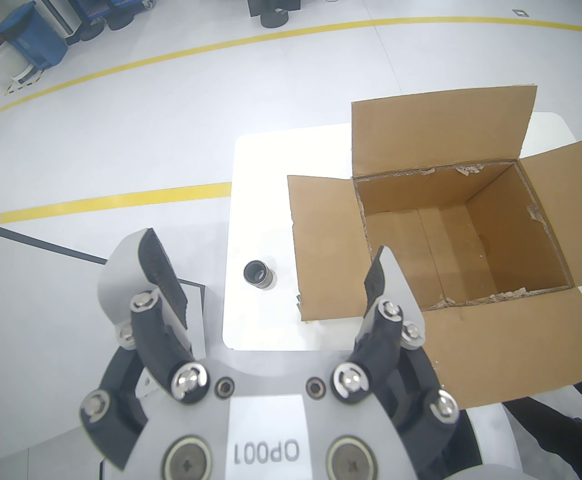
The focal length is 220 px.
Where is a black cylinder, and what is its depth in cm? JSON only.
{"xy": [258, 274], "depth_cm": 44.3}
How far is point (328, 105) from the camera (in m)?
1.460
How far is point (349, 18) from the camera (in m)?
1.763
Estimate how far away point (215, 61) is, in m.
1.767
